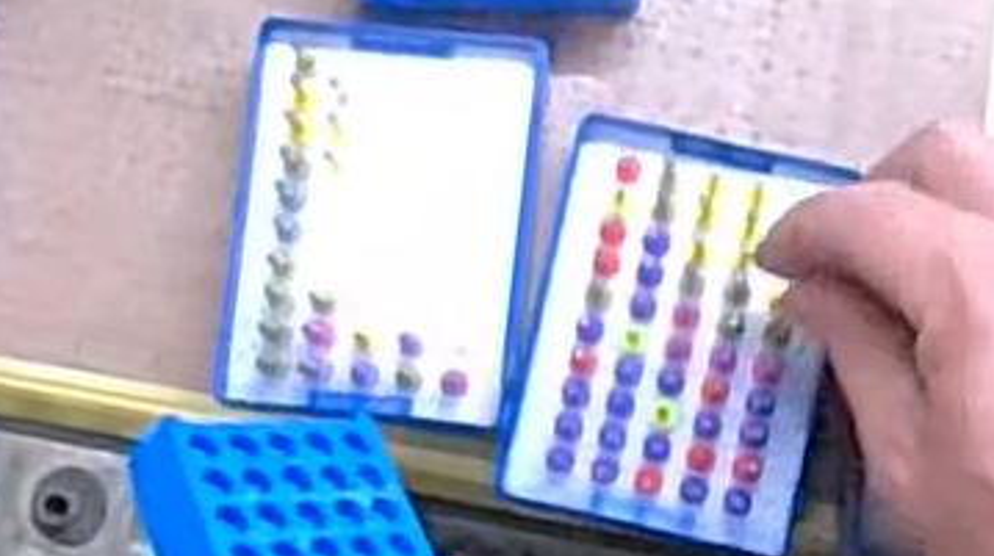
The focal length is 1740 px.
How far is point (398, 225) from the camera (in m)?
0.461
